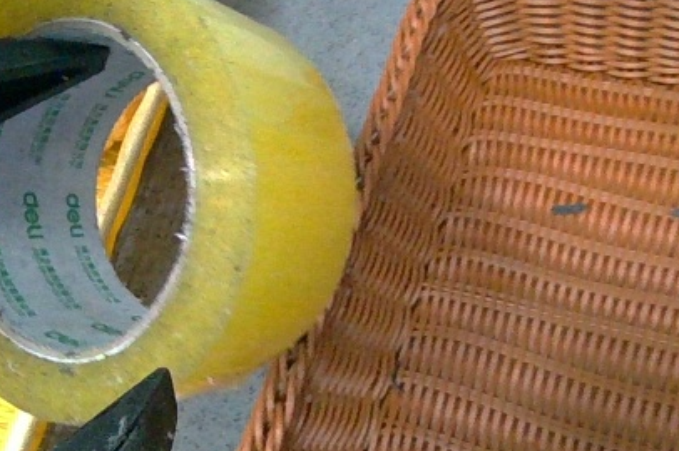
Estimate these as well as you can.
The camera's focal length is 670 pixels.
> Hooking the empty basket at [596, 328] and towing it rightward across the picture would take it which way, toward the centre or away from the centre? Return JSON.
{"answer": "away from the centre"}
> The empty basket at [596, 328] never gets reached by a sideways scan starting at the image centre if the scan goes which way, right or left? Return JSON.
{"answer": "left"}
